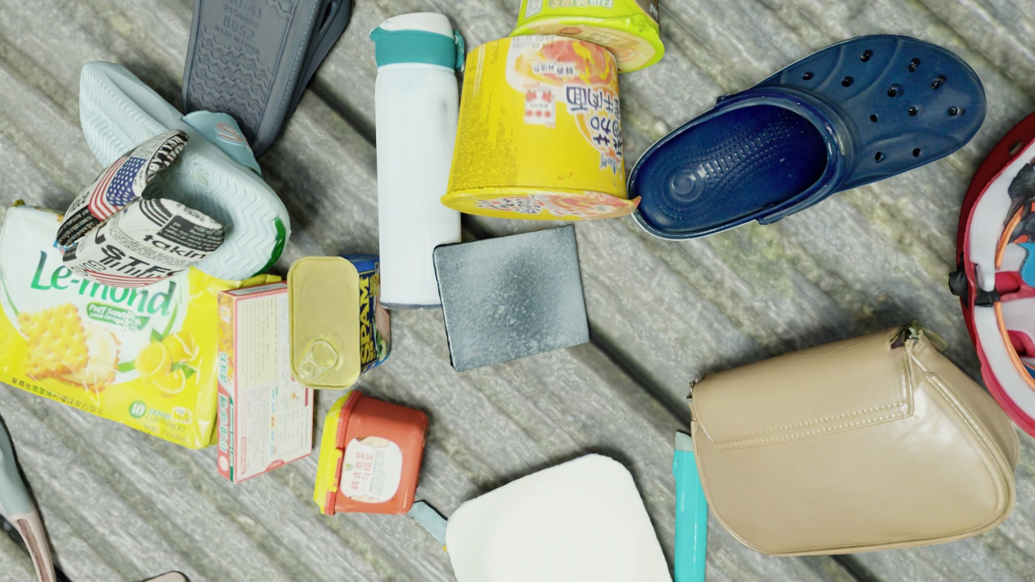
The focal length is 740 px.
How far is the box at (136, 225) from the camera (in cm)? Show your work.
Edges: (66, 267), (204, 213)
Real size across the view: about 10.7 cm
Apparent size = sqrt((204 - 66)^2 + (267 - 213)^2) = 148 px
Distance = focal length * real size / apparent size = 740 * 10.7 / 148 = 53.5 cm
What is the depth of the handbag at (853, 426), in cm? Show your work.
Edges: (691, 440), (1019, 440)
Real size across the view: about 23.1 cm
Apparent size = 1019 - 691 = 328 px
Distance = focal length * real size / apparent size = 740 * 23.1 / 328 = 52.1 cm
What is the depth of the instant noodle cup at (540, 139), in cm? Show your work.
Edges: (441, 198), (638, 198)
Real size across the view: about 14.3 cm
Apparent size = 638 - 441 = 197 px
Distance = focal length * real size / apparent size = 740 * 14.3 / 197 = 53.7 cm
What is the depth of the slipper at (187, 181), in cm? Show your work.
Edges: (85, 64), (270, 267)
Real size across the view: about 21.7 cm
Apparent size = sqrt((270 - 85)^2 + (267 - 64)^2) = 275 px
Distance = focal length * real size / apparent size = 740 * 21.7 / 275 = 58.4 cm
